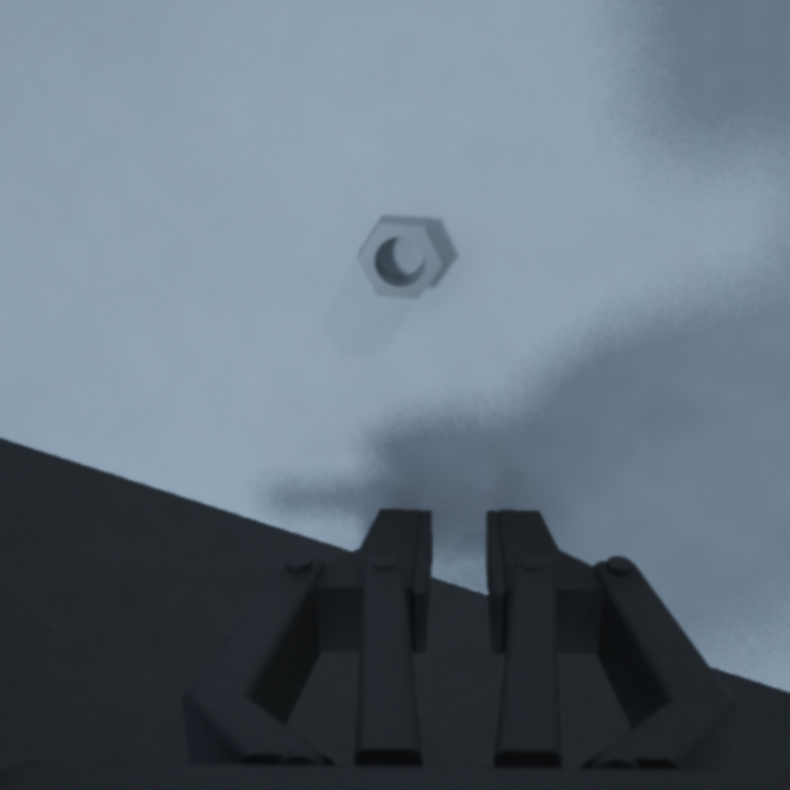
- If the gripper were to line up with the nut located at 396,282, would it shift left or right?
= left
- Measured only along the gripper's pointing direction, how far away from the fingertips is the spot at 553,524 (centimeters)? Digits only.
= 0.6
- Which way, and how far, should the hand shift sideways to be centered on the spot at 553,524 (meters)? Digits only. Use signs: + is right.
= +0.021
